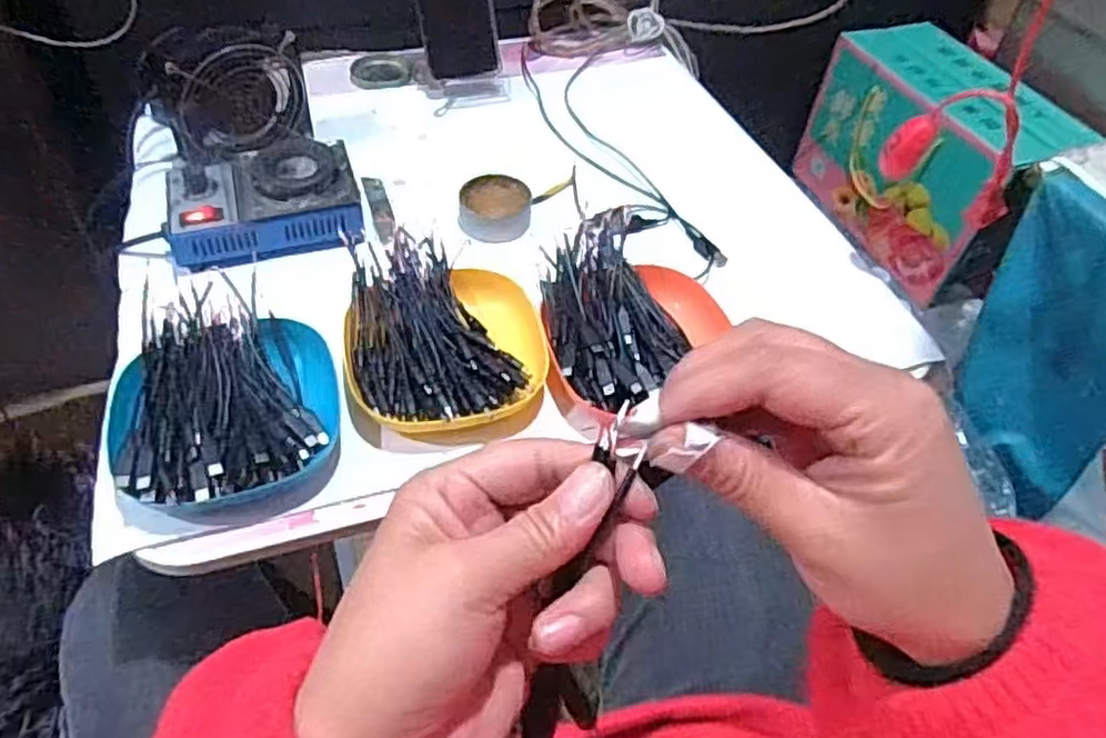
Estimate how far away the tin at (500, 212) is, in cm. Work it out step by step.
Opposite edges: (458, 207), (531, 207)
Actual span: about 6.5 cm
Apparent span = 531 - 458 = 73 px
Focal length: about 760 px
Distance = focal length * actual span / apparent span = 760 * 6.5 / 73 = 67.7 cm
